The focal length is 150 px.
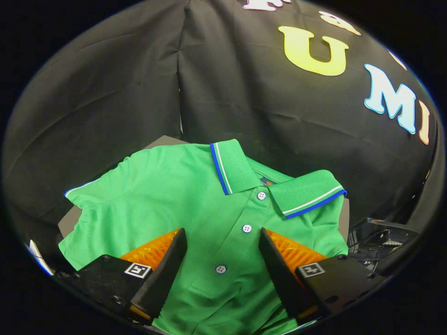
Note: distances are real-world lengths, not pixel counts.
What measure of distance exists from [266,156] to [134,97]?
2.384ft

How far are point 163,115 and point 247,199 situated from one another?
2.164ft

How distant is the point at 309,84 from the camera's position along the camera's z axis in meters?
0.46

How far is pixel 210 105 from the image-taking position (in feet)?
2.21

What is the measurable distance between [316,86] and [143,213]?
0.73 m

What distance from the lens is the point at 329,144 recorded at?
56.1 centimetres

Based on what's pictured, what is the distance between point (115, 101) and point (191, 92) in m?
0.37

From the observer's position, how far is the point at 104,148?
0.48 meters

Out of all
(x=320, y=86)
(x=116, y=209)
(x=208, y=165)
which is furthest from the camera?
(x=320, y=86)

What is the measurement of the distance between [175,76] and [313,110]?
659 millimetres

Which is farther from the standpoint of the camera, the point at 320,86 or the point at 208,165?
the point at 320,86

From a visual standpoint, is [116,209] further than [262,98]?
No

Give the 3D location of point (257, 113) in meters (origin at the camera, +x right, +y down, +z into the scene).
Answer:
(0.158, -0.290, 0.643)

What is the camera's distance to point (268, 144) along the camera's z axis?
72.2 cm

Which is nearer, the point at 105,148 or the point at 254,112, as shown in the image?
the point at 105,148

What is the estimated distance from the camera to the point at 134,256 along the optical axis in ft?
0.25

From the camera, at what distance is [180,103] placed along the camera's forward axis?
2.280 feet

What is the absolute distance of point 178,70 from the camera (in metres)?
0.56

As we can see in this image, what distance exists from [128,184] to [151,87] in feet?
1.89

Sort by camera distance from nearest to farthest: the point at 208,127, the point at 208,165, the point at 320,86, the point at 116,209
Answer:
the point at 116,209 < the point at 208,165 < the point at 320,86 < the point at 208,127

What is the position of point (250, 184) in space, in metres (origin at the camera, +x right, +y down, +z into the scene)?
(0.032, 0.024, 0.177)

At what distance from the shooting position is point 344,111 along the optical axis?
0.44 m

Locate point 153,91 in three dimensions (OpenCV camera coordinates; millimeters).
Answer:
(-316, -392, 536)
